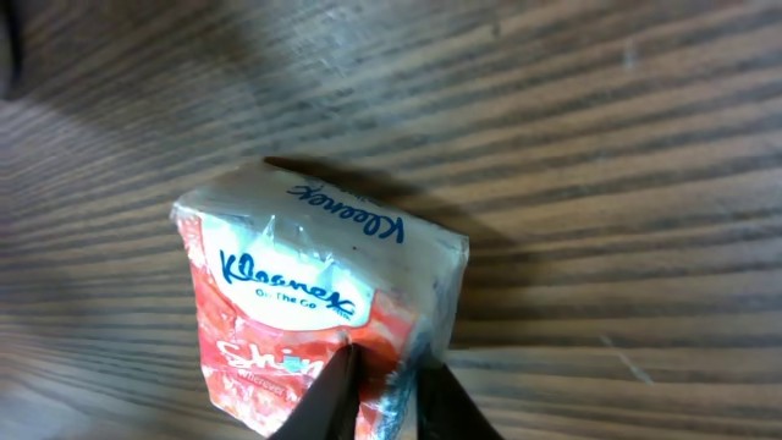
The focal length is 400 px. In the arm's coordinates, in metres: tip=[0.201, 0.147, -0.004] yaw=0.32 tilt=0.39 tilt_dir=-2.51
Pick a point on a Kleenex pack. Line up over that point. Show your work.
Kleenex pack: pixel (312, 287)
Where the gripper would land: (386, 365)
Error right in the picture ~ -0.012 m
Error up in the picture ~ 0.026 m
Picture right, in the arm's axes = (cos(yaw), sin(yaw)) = (cos(0.32), sin(0.32)) = (0.949, 0.315)
Picture up, in the arm's axes = (-sin(yaw), cos(yaw)) = (-0.315, 0.949)
Move = error right * picture right + error up * picture up = -0.012 * (0.949, 0.315) + 0.026 * (-0.315, 0.949) = (-0.020, 0.021) m
New position = tip + move = (0.201, 0.147) + (-0.020, 0.021) = (0.181, 0.168) m
Length of the move = sqrt((-0.020)**2 + 0.021**2) = 0.029 m
Lined up before the move (within 0.02 m)? 0.029 >= 0.02, so no
